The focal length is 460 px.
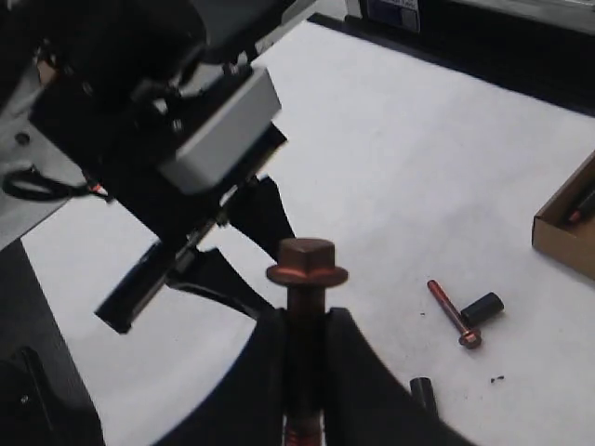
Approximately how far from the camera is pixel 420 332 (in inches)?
16.69

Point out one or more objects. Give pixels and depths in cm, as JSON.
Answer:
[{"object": "copper bolt", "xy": [307, 269], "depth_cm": 10.1}]

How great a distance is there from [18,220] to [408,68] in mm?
1917

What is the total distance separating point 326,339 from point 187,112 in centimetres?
15.3

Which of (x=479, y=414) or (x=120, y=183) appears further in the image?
(x=479, y=414)

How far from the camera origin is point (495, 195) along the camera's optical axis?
487 mm

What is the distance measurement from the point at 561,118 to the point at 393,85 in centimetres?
21.5

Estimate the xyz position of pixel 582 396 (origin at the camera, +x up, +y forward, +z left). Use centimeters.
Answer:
(-15.0, 35.6, -21.5)

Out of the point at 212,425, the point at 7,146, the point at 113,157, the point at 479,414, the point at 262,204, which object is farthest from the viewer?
the point at 7,146

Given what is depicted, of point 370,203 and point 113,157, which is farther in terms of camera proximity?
point 370,203

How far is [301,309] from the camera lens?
0.103m

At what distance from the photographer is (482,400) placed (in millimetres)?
375

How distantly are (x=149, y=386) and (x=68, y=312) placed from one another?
175 mm

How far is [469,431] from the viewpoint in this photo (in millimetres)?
365

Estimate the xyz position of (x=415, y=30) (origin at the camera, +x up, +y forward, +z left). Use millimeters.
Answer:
(272, 728, -176)

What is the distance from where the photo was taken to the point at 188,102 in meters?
0.224

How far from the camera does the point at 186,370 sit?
0.475 m

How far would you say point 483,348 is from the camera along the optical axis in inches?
15.72
